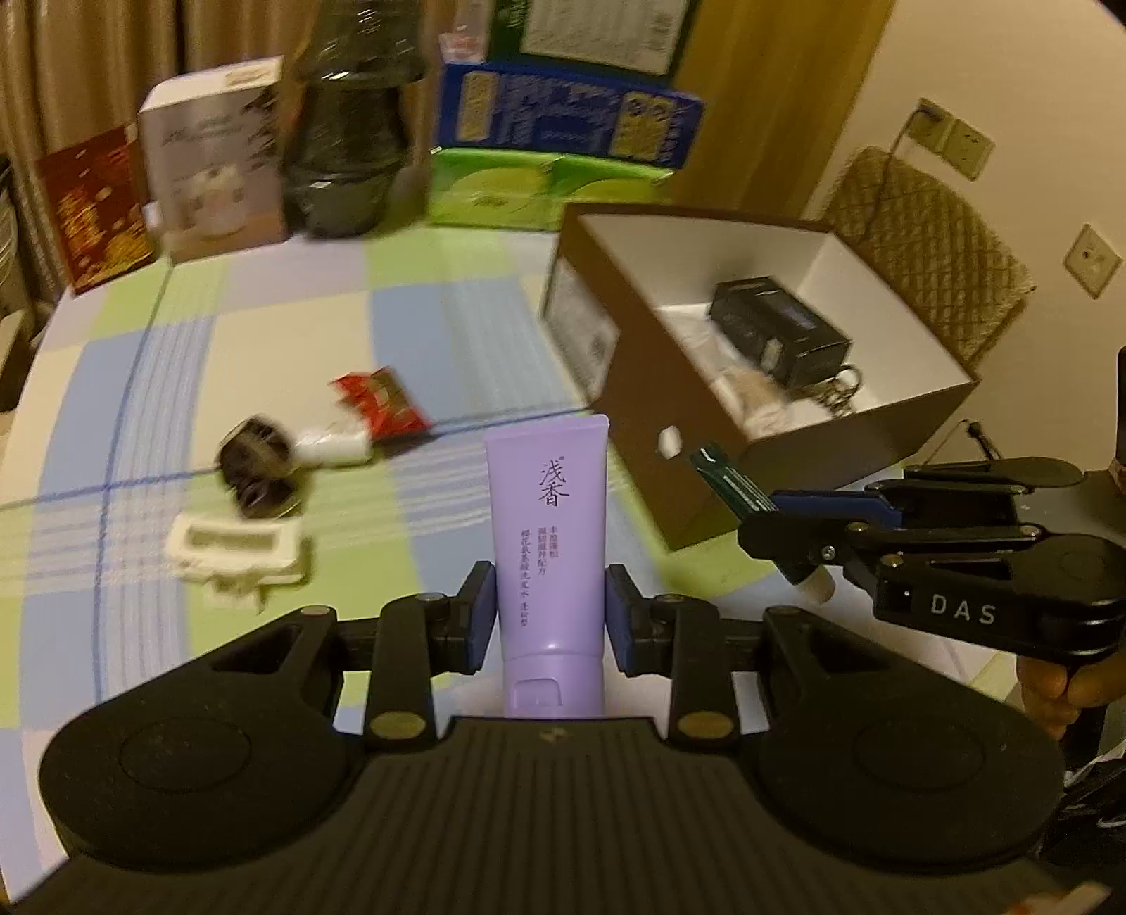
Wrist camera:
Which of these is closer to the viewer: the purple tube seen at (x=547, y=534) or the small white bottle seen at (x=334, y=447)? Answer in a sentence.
Of the purple tube seen at (x=547, y=534) and the small white bottle seen at (x=334, y=447), the one in front from the camera's view is the purple tube.
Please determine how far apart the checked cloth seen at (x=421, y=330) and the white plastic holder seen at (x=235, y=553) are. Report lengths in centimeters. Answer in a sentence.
The real-world distance between the checked cloth seen at (x=421, y=330) and the white plastic holder seen at (x=235, y=553) is approximately 24.4 centimeters.
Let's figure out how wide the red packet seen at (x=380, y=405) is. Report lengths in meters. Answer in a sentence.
The span of the red packet seen at (x=380, y=405) from edge to edge is 0.036 meters.
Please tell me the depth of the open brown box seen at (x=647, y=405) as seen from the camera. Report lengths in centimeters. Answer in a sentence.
From where the picture was taken, the open brown box seen at (x=647, y=405) is about 32.7 centimeters away.
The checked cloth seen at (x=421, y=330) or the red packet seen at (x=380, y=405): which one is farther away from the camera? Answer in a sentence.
From the camera's viewpoint, the farther of the checked cloth seen at (x=421, y=330) and the red packet seen at (x=380, y=405) is the checked cloth.
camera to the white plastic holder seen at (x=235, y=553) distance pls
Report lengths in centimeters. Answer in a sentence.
Seen from the camera, the white plastic holder seen at (x=235, y=553) lies at a depth of 24.8 centimeters.
